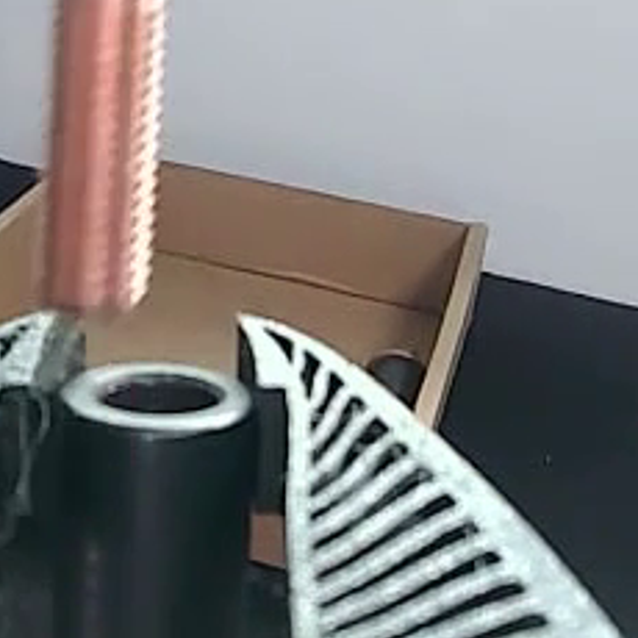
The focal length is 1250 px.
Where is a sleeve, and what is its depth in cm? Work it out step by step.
Pixel: (148, 592)
Edges: (54, 575), (242, 575)
Apparent size = 242 - 54 = 188 px
Real size ≈ 1.8 cm
Depth = focal length * real size / apparent size = 1250 * 1.8 / 188 = 12.0 cm
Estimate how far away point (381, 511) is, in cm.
10.3
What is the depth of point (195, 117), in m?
0.536
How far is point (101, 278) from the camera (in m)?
0.106
